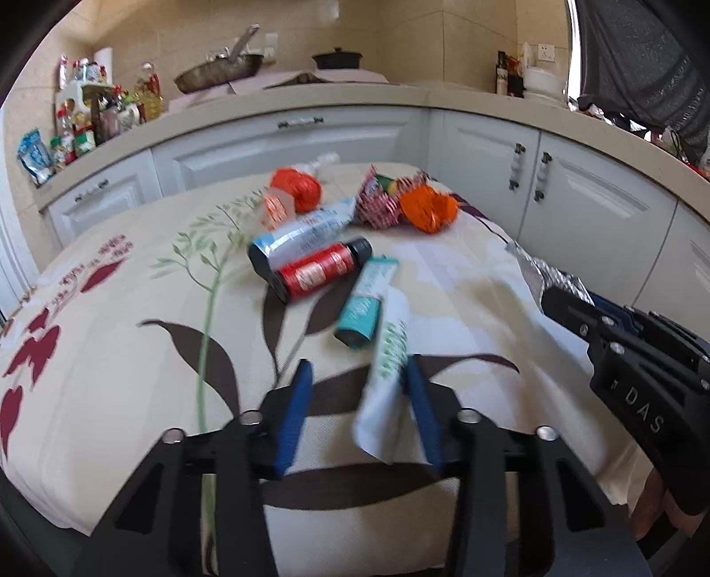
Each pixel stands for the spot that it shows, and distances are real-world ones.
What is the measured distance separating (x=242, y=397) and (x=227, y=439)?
2.20 inches

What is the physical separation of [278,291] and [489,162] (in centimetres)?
66.6

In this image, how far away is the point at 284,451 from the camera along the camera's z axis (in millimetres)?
68

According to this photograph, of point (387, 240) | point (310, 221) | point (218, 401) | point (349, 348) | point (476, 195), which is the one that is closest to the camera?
point (218, 401)

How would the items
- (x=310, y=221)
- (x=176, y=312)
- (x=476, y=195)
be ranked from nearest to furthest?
(x=176, y=312) < (x=310, y=221) < (x=476, y=195)

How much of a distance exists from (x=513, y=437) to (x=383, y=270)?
13.4 cm

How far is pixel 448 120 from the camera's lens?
0.642 metres

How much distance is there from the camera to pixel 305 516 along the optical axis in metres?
0.075

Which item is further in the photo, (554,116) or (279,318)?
(554,116)

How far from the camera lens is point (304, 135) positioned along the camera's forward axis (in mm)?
603

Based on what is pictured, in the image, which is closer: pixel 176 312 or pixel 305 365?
pixel 305 365

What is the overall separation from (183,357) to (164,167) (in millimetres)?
628

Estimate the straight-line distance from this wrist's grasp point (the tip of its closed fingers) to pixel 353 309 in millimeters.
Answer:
32

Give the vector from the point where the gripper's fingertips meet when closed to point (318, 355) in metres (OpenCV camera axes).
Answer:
(-0.020, -0.005, 0.005)

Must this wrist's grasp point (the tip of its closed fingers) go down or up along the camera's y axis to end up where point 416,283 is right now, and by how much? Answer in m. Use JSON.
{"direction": "up", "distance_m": 0.044}

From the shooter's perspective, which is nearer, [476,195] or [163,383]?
[163,383]

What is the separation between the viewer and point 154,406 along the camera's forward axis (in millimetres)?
105

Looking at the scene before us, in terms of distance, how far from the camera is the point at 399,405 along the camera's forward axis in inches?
4.25

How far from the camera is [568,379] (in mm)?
114

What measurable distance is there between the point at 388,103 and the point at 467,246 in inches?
25.08

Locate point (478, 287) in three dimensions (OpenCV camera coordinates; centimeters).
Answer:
(8.2, -0.7, 17.6)

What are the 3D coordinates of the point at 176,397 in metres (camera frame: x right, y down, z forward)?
(-0.095, 0.052, 0.111)

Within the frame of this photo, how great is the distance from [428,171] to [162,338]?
88.3 cm

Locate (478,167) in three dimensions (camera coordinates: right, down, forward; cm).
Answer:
(32.1, -35.0, 62.4)

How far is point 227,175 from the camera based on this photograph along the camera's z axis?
0.580 meters

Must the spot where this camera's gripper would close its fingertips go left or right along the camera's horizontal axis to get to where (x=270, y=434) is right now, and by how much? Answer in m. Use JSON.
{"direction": "left", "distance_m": 0.026}

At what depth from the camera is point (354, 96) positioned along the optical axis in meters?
0.569
